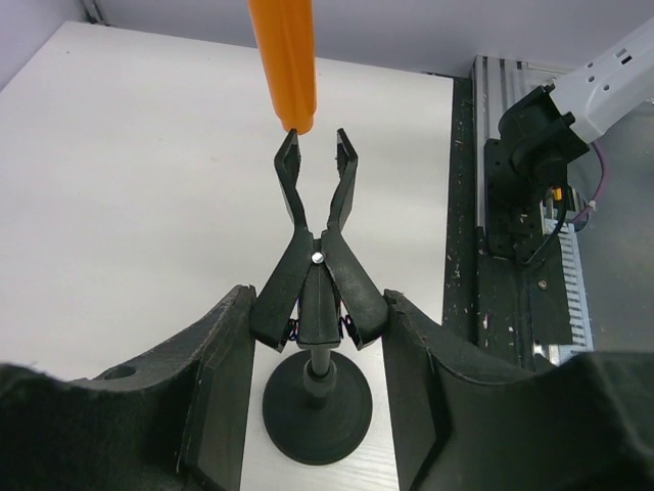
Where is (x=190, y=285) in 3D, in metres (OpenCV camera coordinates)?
(-0.159, 0.044, 0.464)

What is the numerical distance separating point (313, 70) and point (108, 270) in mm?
362

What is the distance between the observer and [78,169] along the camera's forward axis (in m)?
0.544

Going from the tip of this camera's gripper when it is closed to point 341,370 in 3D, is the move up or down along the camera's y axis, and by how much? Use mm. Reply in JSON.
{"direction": "down", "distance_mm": 108}

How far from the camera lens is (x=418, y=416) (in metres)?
0.090

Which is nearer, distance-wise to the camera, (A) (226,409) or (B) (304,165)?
(A) (226,409)

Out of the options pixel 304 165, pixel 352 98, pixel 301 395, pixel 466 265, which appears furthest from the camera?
pixel 352 98

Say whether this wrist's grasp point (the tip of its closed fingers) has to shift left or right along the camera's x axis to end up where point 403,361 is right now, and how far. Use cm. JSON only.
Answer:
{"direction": "right", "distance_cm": 2.3}

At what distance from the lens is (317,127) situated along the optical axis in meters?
0.601

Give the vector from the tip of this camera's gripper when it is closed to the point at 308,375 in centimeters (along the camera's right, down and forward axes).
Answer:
(-1.0, 7.1, 13.0)

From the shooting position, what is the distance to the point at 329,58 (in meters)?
0.757

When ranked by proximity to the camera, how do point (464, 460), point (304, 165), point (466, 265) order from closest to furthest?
point (464, 460) → point (466, 265) → point (304, 165)

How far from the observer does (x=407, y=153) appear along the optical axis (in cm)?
58.2

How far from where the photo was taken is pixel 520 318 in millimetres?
455

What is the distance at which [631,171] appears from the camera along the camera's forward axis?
577 mm

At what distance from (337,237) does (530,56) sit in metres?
0.729

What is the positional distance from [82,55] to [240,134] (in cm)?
33.5

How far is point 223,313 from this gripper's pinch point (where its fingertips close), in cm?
4.5

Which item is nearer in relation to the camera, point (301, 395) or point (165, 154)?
point (301, 395)

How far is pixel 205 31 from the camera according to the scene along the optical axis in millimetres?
752

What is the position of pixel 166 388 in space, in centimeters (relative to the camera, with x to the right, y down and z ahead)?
(-2.5, 2.1, 6.0)

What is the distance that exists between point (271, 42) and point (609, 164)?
0.577 metres

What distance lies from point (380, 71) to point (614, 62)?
374 mm

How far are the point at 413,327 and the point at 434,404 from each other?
0.089ft

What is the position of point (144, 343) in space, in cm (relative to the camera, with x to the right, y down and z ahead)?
(-19.7, 10.3, 42.8)

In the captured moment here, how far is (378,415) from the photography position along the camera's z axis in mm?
401

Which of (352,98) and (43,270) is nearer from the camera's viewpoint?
(43,270)
